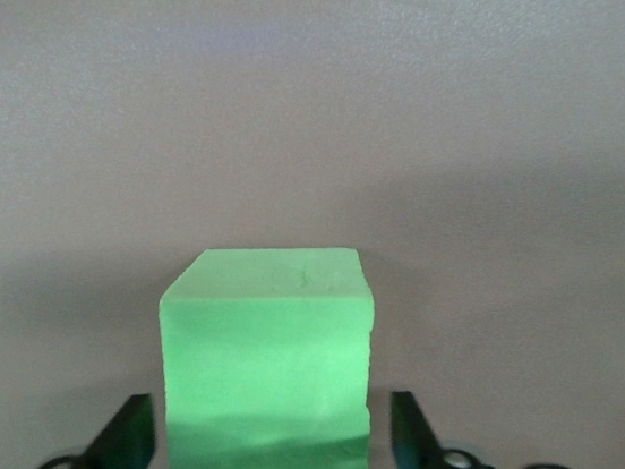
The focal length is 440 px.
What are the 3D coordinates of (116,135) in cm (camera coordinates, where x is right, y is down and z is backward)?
(-7.4, -3.7, -16.3)

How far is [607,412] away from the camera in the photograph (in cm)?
19.4

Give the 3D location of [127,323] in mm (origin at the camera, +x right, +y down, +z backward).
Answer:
(-77, 37, -180)

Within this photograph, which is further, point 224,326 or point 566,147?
point 566,147

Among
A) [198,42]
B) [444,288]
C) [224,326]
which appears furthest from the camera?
[444,288]

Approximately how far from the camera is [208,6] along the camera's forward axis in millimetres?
154

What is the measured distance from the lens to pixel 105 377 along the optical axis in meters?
0.18

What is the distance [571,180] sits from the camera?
17.1cm

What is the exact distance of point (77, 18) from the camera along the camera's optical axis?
154 millimetres

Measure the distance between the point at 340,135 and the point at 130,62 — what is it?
81 mm

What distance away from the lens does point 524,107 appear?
164mm

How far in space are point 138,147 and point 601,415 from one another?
0.23 metres

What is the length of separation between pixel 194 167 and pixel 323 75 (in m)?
0.06

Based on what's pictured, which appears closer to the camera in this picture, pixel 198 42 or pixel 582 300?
pixel 198 42

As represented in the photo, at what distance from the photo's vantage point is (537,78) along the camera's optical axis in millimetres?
162

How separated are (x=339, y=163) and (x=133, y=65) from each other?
0.274ft

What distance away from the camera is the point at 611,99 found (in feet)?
0.54

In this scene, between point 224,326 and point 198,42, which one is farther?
point 198,42

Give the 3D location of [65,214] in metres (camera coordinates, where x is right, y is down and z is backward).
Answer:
(-0.097, -0.008, -0.169)

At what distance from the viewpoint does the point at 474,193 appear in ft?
0.56

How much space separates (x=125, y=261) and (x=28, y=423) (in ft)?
0.30

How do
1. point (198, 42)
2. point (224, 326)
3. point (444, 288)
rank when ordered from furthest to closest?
point (444, 288)
point (198, 42)
point (224, 326)

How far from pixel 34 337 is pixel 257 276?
0.11 m
